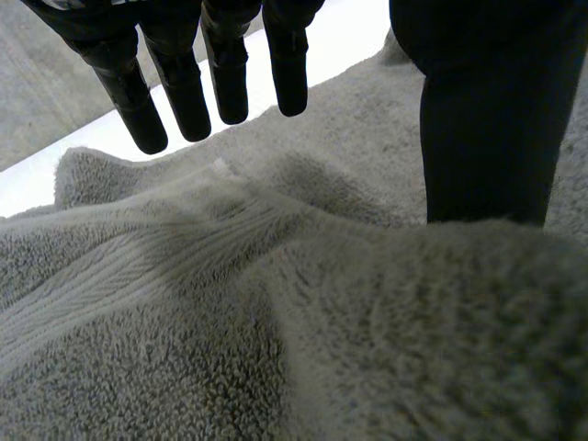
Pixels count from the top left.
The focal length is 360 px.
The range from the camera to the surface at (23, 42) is 52 cm.
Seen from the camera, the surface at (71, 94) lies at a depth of 57 cm.
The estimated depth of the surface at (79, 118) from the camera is 58 cm.
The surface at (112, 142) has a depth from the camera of 50 cm.
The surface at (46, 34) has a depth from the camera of 53 cm.
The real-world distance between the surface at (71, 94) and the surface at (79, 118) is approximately 4 cm.
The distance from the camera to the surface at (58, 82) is 55 cm.
